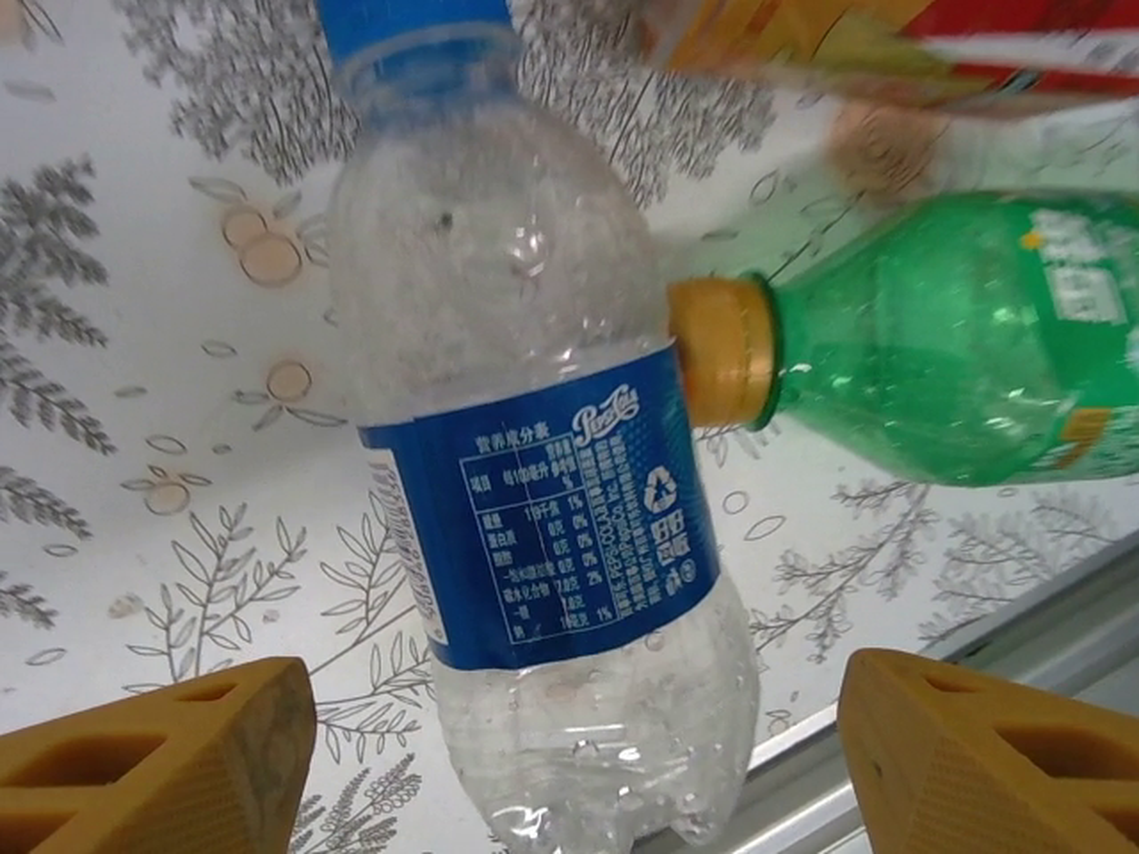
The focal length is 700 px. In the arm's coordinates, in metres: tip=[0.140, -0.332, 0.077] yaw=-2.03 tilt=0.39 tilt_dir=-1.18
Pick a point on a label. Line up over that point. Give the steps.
Label: pixel (547, 511)
Spot straight below the gripper: (556, 650)
Gap right in the picture ≈ 0.000 m
Gap up in the picture ≈ 0.021 m
Picture right, in the arm's axes = (cos(yaw), sin(yaw)) = (cos(-2.03), sin(-2.03)) = (-0.443, -0.896)
Picture up, in the arm's axes = (-sin(yaw), cos(yaw)) = (0.896, -0.443)
Move = gap right * picture right + gap up * picture up = 0.000 * (-0.443, -0.896) + 0.021 * (0.896, -0.443) = (0.019, -0.009) m
New position = tip + move = (0.140, -0.332) + (0.019, -0.009) = (0.159, -0.341) m
Distance to move = sqrt(0.019^2 + (-0.009)^2) = 0.021 m
Lined up before moving (within 0.02 m)? 0.021 >= 0.02, so no
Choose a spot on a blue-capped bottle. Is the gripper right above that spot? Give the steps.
Blue-capped bottle: pixel (500, 294)
Spot straight below the gripper: (556, 650)
Gap right in the picture ≈ -0.006 m
Gap up in the picture ≈ 0.052 m
Picture right, in the arm's axes = (cos(yaw), sin(yaw)) = (cos(-2.03), sin(-2.03)) = (-0.443, -0.896)
Picture up, in the arm's axes = (-sin(yaw), cos(yaw)) = (0.896, -0.443)
Move = gap right * picture right + gap up * picture up = -0.006 * (-0.443, -0.896) + 0.052 * (0.896, -0.443) = (0.049, -0.018) m
New position = tip + move = (0.140, -0.332) + (0.049, -0.018) = (0.189, -0.350) m
Distance to move = sqrt(0.049^2 + (-0.018)^2) = 0.052 m
Lined up (within 0.02 m)? 0.052 >= 0.02, so no
